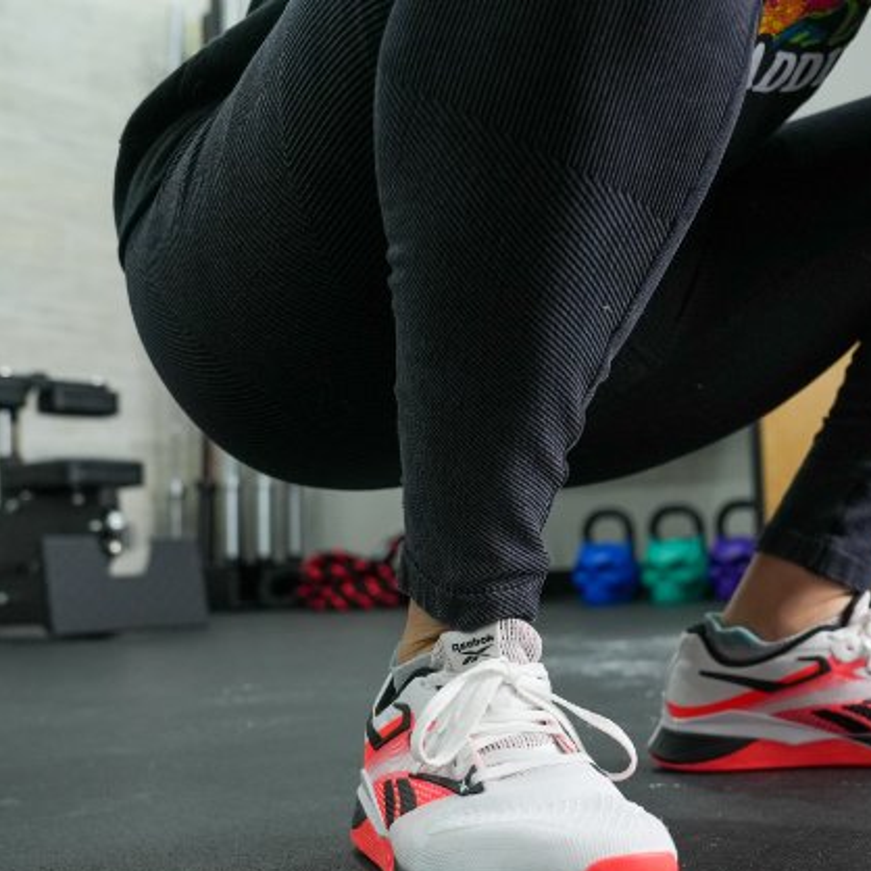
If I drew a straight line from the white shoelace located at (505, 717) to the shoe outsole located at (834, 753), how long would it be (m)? around 0.34 meters
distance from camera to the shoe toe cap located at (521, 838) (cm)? around 67 centimeters
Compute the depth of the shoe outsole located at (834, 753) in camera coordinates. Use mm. around 997 millimeters
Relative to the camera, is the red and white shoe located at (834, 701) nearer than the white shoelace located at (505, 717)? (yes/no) no
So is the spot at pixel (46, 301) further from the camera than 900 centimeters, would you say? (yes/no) no
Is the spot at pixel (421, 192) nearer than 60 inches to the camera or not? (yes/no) yes
